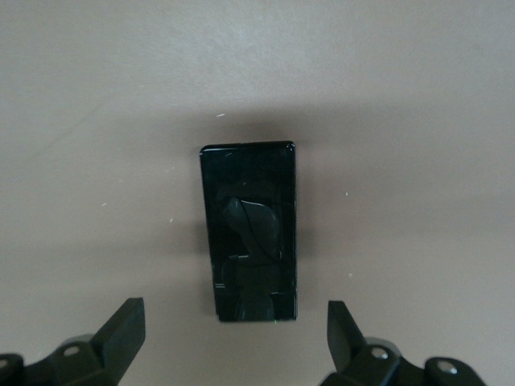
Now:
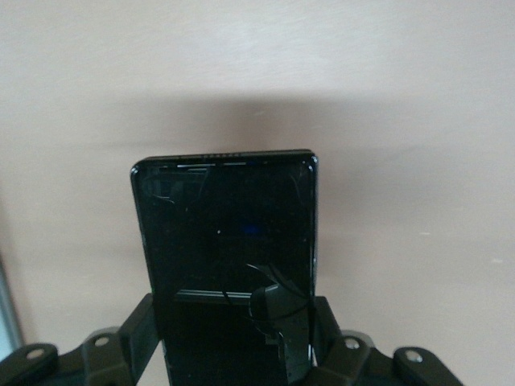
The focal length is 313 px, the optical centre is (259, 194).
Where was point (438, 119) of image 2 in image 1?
[71, 115]
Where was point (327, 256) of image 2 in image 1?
[35, 237]
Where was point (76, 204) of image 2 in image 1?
out of view
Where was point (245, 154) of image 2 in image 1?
moved
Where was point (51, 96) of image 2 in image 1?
out of view
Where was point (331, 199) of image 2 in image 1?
[17, 189]
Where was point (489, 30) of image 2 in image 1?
[77, 43]
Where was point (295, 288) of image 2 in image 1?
moved
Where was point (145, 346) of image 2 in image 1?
on the gripper
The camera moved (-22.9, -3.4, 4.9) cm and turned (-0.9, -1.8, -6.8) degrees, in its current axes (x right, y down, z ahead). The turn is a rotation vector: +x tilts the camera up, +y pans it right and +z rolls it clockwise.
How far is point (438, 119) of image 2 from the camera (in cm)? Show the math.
Same point in image 1: (71, 115)
Lens distortion: small
With the camera's turn undone = (71, 115) rotated by (0.9, 1.8, 6.8) degrees = (94, 90)
Shift in x = 94 - 438 = -344 px
Pixels from centre = 94 - 259 = -165 px
Depth = (focal length * move right - pixels from centre * move ahead) / shift = (313 * (-22.9) - (-165) * 4.9) / (-344) = (-7167.7 - (-808.5)) / (-344) = -6359.2 / (-344) = 18.5 cm
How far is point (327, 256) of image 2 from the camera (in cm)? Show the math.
Same point in image 1: (35, 237)
Lens distortion: small
With the camera's turn undone = (35, 237) rotated by (0.9, 1.8, 6.8) degrees = (47, 206)
Shift in x = 47 - 327 = -280 px
Pixels from centre = 47 - 259 = -212 px
Depth = (focal length * move right - pixels from centre * move ahead) / shift = (313 * (-22.9) - (-212) * 4.9) / (-280) = (-7167.7 - (-1038.8)) / (-280) = -6128.9 / (-280) = 21.9 cm
